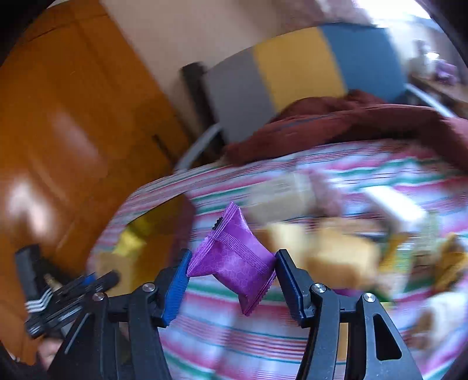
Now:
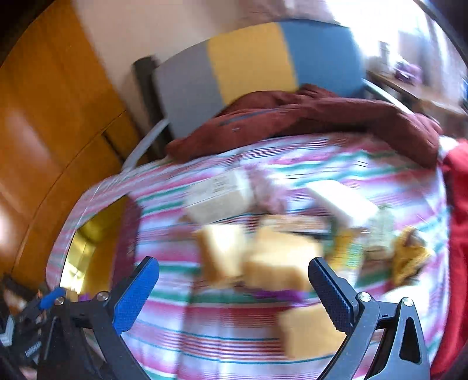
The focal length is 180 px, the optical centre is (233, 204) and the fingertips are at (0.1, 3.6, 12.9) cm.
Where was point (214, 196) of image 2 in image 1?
[277, 197]
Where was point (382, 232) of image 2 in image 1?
[430, 237]
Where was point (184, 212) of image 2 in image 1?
[245, 212]
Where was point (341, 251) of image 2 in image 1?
[392, 254]
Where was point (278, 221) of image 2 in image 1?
[336, 223]
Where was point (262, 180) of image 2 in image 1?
[321, 184]
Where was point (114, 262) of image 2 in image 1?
[166, 256]
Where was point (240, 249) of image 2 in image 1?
[302, 246]
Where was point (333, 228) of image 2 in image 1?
[389, 231]
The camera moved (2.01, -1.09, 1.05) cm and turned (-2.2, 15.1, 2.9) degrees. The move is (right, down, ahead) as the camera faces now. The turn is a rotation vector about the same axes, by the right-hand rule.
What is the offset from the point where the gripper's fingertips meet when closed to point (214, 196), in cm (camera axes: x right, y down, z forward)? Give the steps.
Match in image 1: (277, 197)
Lens distortion: small
Corrected for the turn = (277, 197) rotated by (2.2, -15.1, -2.9) degrees = (228, 189)
Parallax in x = 228 - 214 = 14 px
Pixels from centre = 228 - 233 = -5 px
Depth = (focal length · move right - pixels from centre · move ahead) / parallax = (180 · 2.01 - (-5) · 1.05) / 14 = (361.8 - (-5.25)) / 14 = 367.05 / 14 = 26.2 cm
Right of the camera = (x - centre x) · depth / focal length = (214 - 233) · 26.2 / 180 = -2.8 cm
Down from the camera = (y - centre y) · depth / focal length = (196 - 204) · 26.2 / 180 = -1.2 cm
Offset = (right, down, depth) - fingertips = (-2.8, -1.2, 26.2) - (0.1, 3.6, 12.9) = (-2.9, -4.8, 13.3) cm
Between the fingers? no
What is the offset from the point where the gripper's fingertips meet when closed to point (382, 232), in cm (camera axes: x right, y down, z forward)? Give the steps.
Match in image 1: (430, 237)
Lens distortion: too large to triangulate
Depth ≈ 15.9 cm
Right of the camera ≈ 17.9 cm
Down from the camera ≈ 3.3 cm
Offset = (right, down, depth) - fingertips = (17.9, 3.3, 15.9) - (0.1, 3.6, 12.9) = (17.8, -0.3, 3.0) cm
Between the fingers? no
